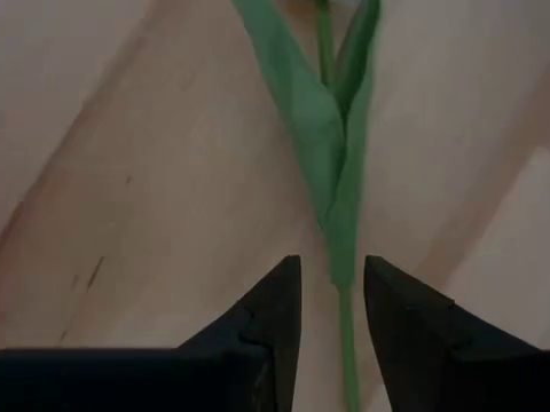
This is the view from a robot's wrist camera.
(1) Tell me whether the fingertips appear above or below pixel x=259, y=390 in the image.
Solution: above
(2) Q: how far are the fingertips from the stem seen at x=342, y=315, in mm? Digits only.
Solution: 30
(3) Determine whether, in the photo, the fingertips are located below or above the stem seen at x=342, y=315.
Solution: above
